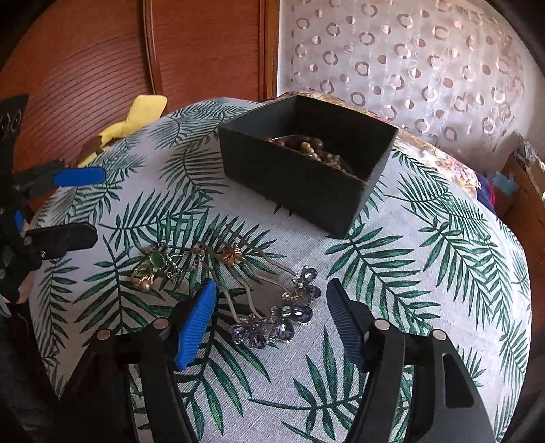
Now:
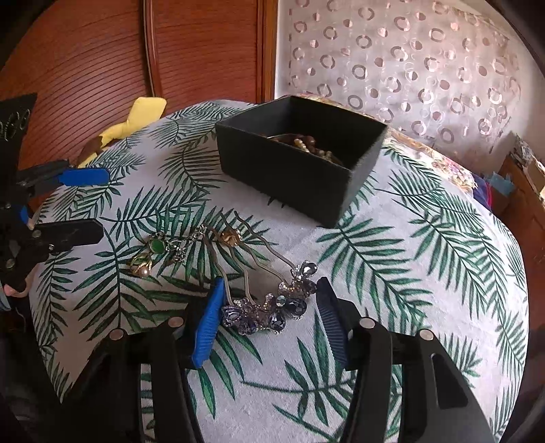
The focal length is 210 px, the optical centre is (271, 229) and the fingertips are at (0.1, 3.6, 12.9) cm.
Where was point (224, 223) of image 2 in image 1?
[229, 232]
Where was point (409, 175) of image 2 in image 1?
[418, 179]
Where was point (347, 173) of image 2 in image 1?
[360, 183]
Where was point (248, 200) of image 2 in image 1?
[254, 207]
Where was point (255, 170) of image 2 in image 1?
[261, 176]
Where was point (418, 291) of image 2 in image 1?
[427, 304]
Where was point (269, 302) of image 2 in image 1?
[275, 314]
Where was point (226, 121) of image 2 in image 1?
[229, 123]
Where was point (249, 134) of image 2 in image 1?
[253, 137]
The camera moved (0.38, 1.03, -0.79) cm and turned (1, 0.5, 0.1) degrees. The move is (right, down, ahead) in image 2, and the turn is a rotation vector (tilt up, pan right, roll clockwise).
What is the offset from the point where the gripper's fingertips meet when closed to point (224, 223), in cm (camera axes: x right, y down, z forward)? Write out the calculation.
In image 1: (229, 232)
Lens distortion: small
Corrected for the turn = (229, 232) rotated by (-1, -0.5, -0.1) degrees = (227, 236)
Parallax in y = 236 − 223 = 13 px
Pixels from centre = 236 − 229 = 7 px
Depth = (focal length × move down − pixels from centre × move ahead) / parallax = (210 × 1.03 − 7 × (-0.79)) / 13 = (216.3 − (-5.53)) / 13 = 221.83 / 13 = 17.1 cm
Right of the camera = (x − centre x) × depth / focal length = (224 − 271) × 17.1 / 210 = -3.8 cm
Down from the camera = (y − centre y) × depth / focal length = (223 − 229) × 17.1 / 210 = -0.5 cm
From the fingertips = (right, down, depth) − fingertips = (-3.8, -0.5, 17.1) − (0.1, 3.6, 12.9) = (-3.9, -4.1, 4.2) cm
Would the fingertips close on that exact spot? no
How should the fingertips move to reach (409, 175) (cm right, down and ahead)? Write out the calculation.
In image 1: (418, 179)
Lens distortion: too large to triangulate
Depth by eye ≈ 22.0 cm
Right of the camera ≈ 17.7 cm
Down from the camera ≈ -7.0 cm
From the fingertips = (right, down, depth) − fingertips = (17.7, -7.0, 22.0) − (0.1, 3.6, 12.9) = (17.6, -10.6, 9.1) cm
Would the fingertips close on that exact spot? no
